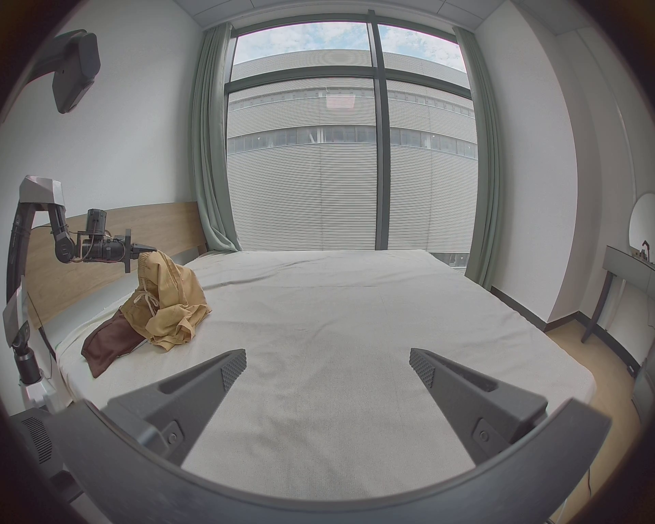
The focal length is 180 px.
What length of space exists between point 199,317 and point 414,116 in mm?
1993

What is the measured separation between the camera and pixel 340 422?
0.256 metres

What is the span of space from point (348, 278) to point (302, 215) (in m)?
0.822

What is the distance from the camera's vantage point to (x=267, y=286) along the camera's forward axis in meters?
0.812

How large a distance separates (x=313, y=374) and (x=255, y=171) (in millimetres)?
1564

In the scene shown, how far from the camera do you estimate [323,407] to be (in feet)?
0.947

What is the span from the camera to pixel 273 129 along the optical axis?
50.30 inches

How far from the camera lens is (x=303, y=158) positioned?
135.7 cm

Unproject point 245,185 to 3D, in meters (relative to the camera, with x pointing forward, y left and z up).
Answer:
(1.393, 0.714, 0.673)

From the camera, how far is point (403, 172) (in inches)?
51.03

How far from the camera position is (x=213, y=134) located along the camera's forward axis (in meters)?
1.114

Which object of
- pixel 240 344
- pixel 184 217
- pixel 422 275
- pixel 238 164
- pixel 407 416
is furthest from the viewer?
pixel 238 164

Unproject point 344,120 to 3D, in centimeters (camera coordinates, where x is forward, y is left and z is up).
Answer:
(127.3, -14.9, 123.2)

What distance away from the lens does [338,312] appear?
2.006 ft

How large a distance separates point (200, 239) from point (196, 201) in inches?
13.45

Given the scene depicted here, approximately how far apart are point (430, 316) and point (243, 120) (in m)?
1.970

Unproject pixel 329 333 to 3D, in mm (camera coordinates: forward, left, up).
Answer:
(507, -8, -211)

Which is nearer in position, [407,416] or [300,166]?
[407,416]

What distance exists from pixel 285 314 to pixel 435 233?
1465 millimetres

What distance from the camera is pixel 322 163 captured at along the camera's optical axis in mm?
1375

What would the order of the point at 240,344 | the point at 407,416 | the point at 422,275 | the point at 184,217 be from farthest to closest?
the point at 184,217, the point at 422,275, the point at 240,344, the point at 407,416

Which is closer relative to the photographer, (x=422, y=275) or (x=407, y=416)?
(x=407, y=416)

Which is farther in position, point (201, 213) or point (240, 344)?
point (201, 213)
